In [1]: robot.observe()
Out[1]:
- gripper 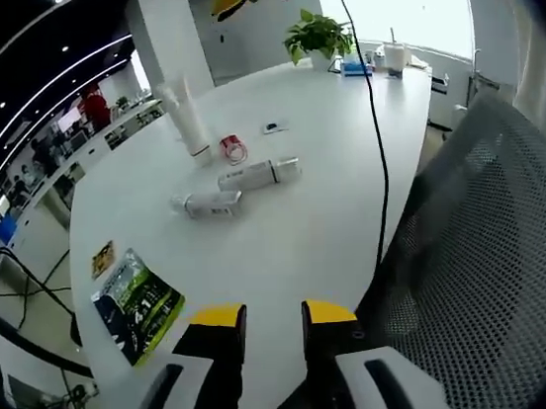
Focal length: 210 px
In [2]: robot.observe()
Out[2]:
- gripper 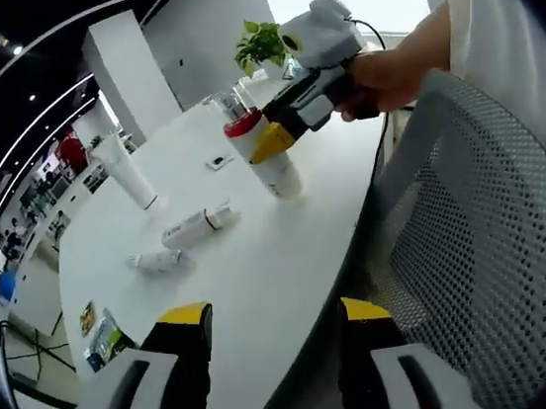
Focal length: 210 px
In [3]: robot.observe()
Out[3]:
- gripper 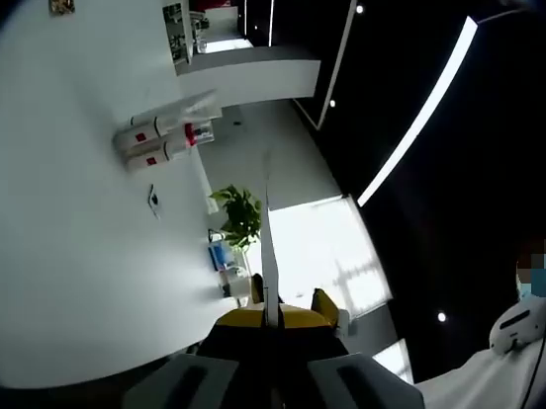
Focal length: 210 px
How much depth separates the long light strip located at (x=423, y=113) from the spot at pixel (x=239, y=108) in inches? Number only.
87.4

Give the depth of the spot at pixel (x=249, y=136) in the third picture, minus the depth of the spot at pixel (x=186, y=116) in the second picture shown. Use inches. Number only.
90.8

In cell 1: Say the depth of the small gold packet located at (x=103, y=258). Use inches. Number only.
10.8

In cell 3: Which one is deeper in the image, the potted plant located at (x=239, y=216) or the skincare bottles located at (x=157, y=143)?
potted plant

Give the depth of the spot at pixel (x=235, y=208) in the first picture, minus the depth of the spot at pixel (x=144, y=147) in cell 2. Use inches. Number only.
-25.3

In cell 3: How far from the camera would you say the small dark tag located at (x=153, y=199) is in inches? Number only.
15.6

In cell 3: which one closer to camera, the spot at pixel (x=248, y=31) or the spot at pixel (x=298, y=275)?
spot at pixel (x=298, y=275)

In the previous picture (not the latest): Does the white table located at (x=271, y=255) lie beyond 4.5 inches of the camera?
Yep.

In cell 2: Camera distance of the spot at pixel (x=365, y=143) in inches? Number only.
12.8

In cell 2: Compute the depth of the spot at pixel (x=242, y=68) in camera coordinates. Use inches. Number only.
39.5

